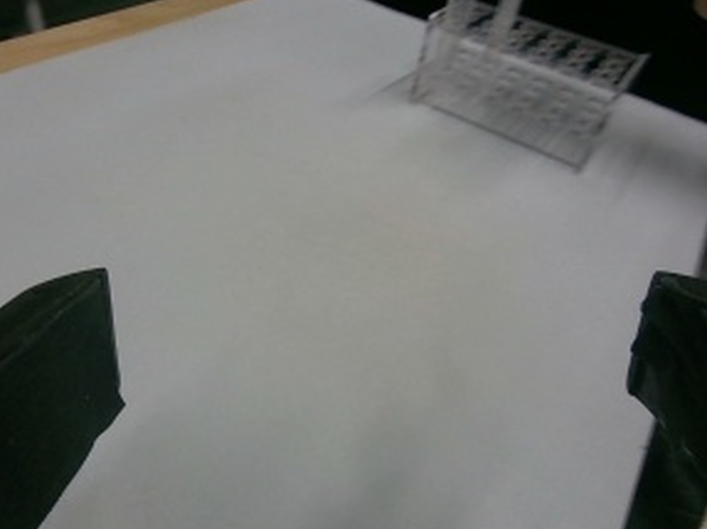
When pixel x=333, y=119 and pixel x=454, y=485 are compared by distance to the camera, the closer is pixel x=454, y=485.
When pixel x=181, y=493 and pixel x=456, y=357 are compared by distance to the camera, the closer is pixel x=181, y=493.
When pixel x=200, y=306 and pixel x=284, y=414 are compared by distance to the camera, the closer is pixel x=284, y=414.
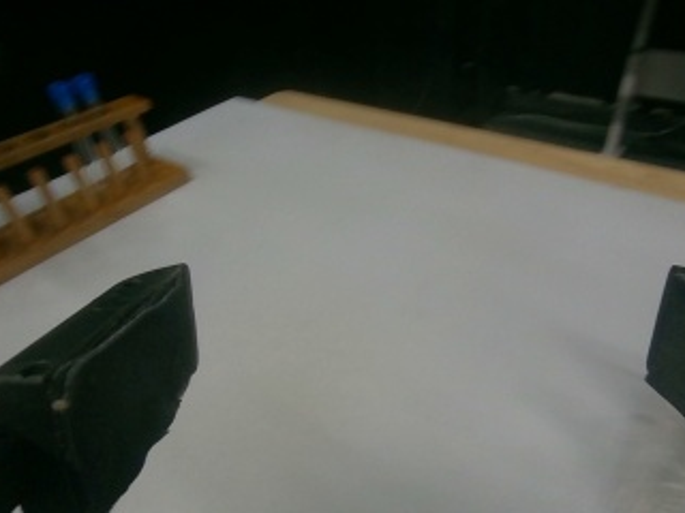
When pixel x=457, y=163 and pixel x=591, y=475 are compared by distance to the camera, the closer is pixel x=591, y=475.
When pixel x=536, y=56 and pixel x=454, y=204 are compared by distance to the camera, the closer is pixel x=454, y=204.
When pixel x=405, y=325 and pixel x=448, y=219 are compared by distance to the camera, the closer is pixel x=405, y=325.
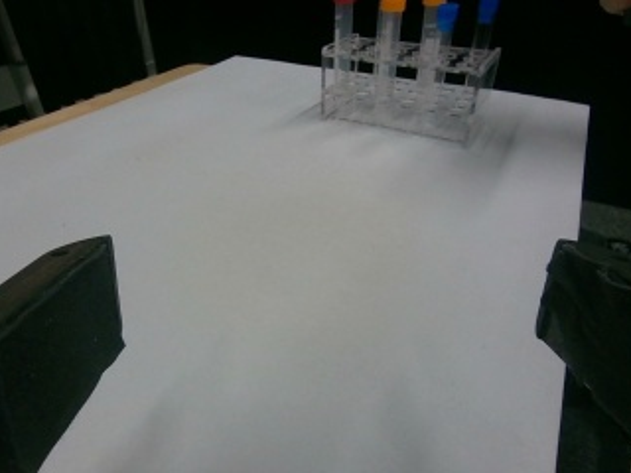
When pixel x=14, y=347 and pixel x=338, y=367 are compared by distance to the camera, the closer is pixel x=14, y=347.
When pixel x=340, y=83 and pixel x=103, y=162 are compared by distance to the camera, the closer is pixel x=103, y=162.
When pixel x=484, y=359 and pixel x=517, y=265 are compared by distance to the camera, the closer is pixel x=484, y=359.
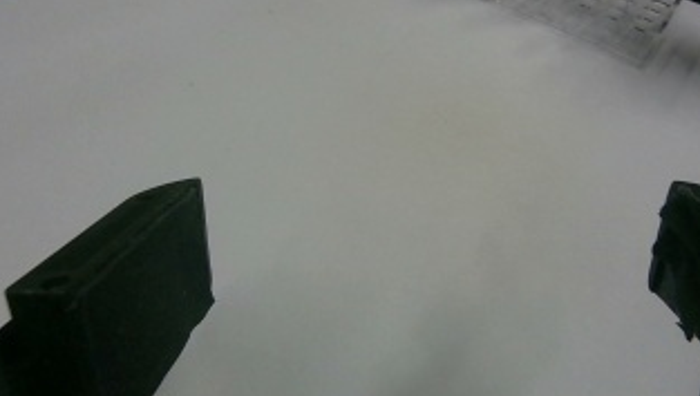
When pixel x=544, y=244 and pixel x=470, y=83 are compared by distance to the camera, the closer is pixel x=544, y=244.
When pixel x=464, y=341 and pixel x=634, y=151 are compared by distance to the camera, the closer is pixel x=464, y=341.
